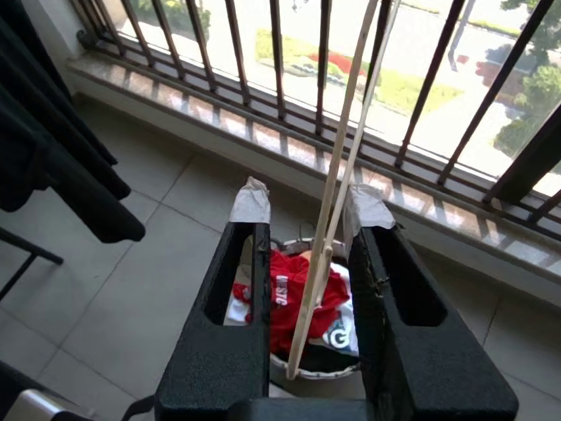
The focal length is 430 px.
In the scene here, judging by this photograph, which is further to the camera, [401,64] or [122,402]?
[122,402]

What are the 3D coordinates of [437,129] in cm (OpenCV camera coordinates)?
(39.7, -20.6, 109.3)

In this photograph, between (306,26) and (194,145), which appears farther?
(194,145)

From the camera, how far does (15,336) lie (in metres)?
1.413

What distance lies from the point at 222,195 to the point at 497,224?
914mm

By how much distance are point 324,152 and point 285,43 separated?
35.7 centimetres

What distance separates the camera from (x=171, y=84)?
1441mm

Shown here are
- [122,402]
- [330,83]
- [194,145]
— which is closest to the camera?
[330,83]

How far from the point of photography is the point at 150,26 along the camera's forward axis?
4.375 ft

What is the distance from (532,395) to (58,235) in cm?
164.3

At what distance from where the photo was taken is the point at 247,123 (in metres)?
1.380

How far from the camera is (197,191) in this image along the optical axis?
1607mm

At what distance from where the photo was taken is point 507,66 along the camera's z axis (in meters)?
0.809

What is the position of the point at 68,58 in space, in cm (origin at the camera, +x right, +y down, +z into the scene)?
(-77.2, -55.5, 153.6)

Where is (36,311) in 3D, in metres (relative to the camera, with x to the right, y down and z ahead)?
(-0.837, 0.347, 1.444)

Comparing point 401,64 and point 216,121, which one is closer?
point 401,64

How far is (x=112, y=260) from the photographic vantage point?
1.510 metres

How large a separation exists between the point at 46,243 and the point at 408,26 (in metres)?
1.403

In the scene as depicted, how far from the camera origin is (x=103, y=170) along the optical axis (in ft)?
2.958

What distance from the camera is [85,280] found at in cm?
148.4

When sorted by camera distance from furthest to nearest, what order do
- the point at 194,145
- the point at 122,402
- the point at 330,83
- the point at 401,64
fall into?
the point at 194,145, the point at 122,402, the point at 330,83, the point at 401,64

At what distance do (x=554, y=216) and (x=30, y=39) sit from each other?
4.205ft

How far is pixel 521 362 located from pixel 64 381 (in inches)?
55.41
